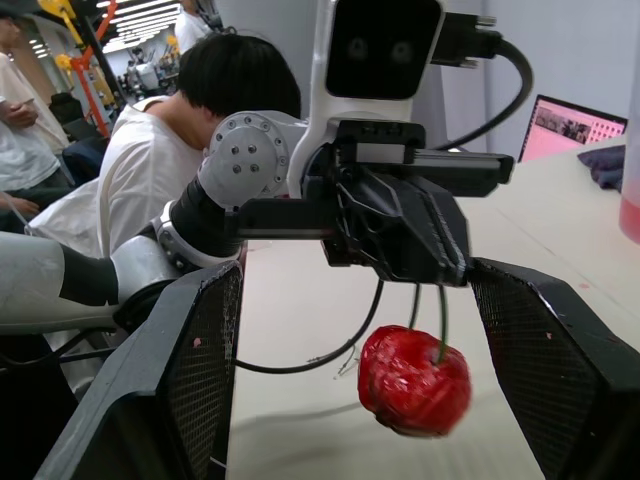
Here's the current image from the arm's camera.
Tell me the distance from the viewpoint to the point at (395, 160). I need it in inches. Around 6.1 inches.
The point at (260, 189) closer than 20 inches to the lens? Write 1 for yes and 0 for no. 1
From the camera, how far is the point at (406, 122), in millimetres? Around 155 millimetres.
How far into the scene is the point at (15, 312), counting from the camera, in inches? Around 9.9 inches.
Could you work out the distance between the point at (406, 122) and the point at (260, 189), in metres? Around 0.125 metres.
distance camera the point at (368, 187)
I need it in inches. Around 5.3 inches.
